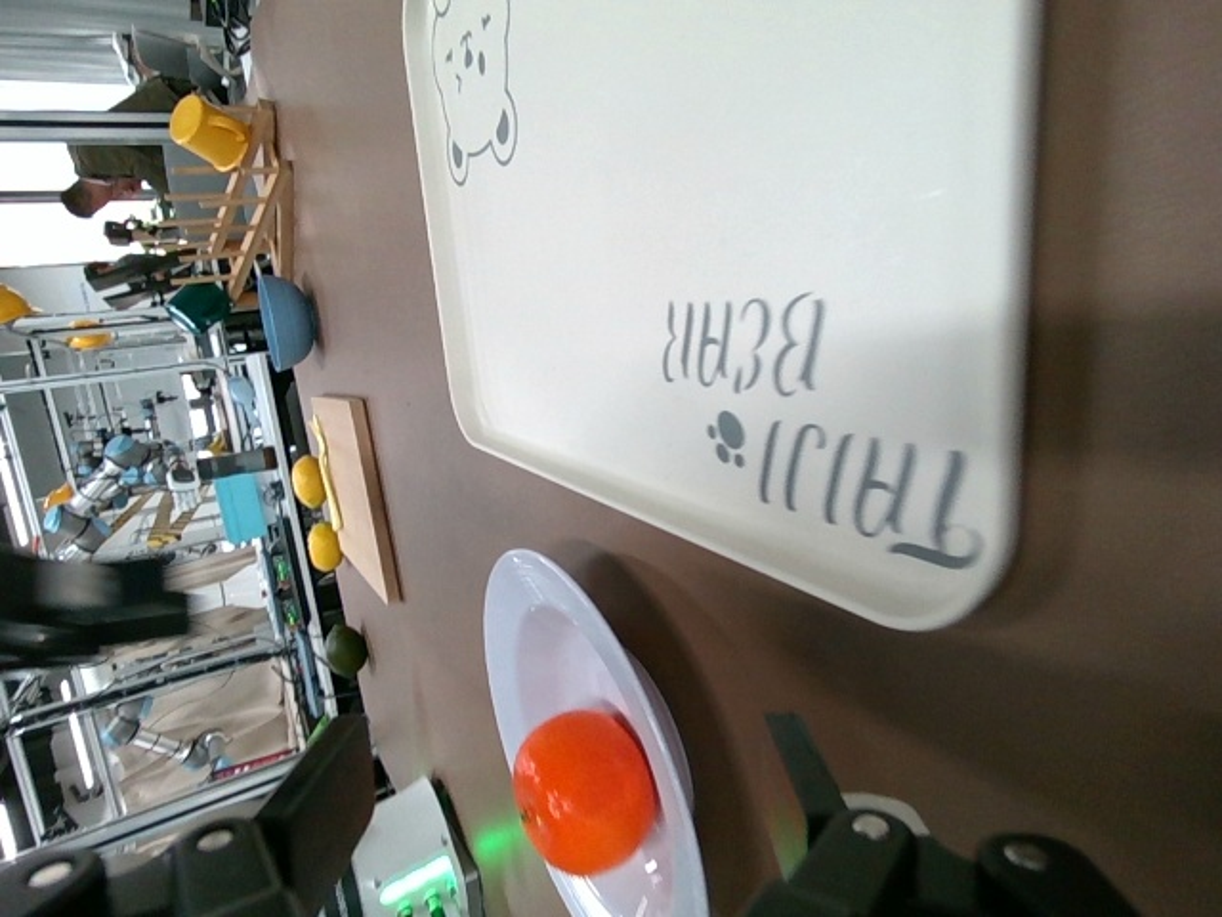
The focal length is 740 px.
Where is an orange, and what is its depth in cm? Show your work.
Position in the image: (583, 782)
Endpoints: (559, 715), (610, 869)
Size in pixels = √((610 - 559)² + (869 - 715)²) = 162 px
True size ≈ 7.2 cm
Distance from the camera = focal length × true size / size in pixels = 740 × 7.2 / 162 = 32.9 cm
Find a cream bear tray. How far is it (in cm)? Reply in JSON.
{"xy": [728, 224], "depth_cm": 23.3}
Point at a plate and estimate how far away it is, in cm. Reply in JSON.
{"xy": [558, 660], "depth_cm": 40.6}
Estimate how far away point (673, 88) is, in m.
0.242
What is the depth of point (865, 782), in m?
0.231
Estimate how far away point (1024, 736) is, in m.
0.179
